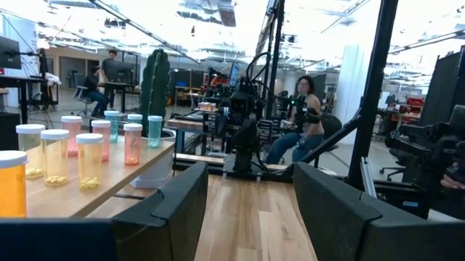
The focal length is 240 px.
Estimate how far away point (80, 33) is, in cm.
458.2
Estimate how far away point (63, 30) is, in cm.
453.3
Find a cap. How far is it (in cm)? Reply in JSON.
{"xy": [26, 129], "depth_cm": 26.9}
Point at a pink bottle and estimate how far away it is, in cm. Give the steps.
Location: (71, 122)
Endpoints: (71, 116), (71, 156)
Span in the image = 156 − 116 = 40 px
True span ≈ 6.2 cm
Depth = focal length × true span / span in the image = 240 × 6.2 / 40 = 37.2 cm
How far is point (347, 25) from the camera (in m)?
4.541
